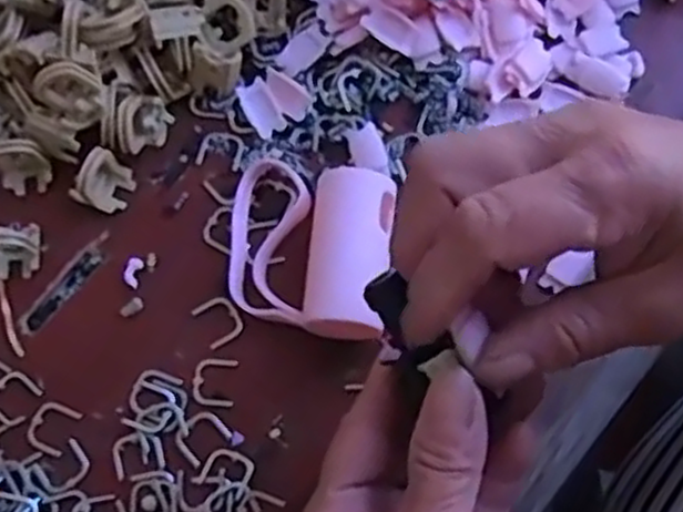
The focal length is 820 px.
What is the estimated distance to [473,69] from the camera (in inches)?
14.02

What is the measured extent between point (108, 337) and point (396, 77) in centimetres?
16.2

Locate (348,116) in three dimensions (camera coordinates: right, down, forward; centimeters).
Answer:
(0.3, -5.9, 35.5)

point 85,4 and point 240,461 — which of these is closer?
point 240,461

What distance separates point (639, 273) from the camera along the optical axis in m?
0.21

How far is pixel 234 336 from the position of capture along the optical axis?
1.086 feet

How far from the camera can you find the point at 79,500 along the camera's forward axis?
31.1 centimetres

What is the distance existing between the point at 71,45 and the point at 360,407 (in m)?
0.19

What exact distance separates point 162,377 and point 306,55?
15.0 cm

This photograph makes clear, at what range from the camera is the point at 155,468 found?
31.5cm

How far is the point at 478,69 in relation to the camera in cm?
35.6

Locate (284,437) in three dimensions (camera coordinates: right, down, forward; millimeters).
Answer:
(-22, 71, 319)

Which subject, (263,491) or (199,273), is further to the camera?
(199,273)

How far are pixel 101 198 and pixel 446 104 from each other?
15.0cm

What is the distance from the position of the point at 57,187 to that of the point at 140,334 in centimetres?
7.3

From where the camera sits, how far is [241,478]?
1.023 feet

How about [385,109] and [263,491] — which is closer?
[263,491]

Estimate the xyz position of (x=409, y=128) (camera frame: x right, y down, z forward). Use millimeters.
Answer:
(29, -54, 356)

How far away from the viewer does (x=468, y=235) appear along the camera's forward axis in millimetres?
194

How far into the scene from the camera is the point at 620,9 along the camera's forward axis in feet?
1.20

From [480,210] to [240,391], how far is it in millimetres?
162
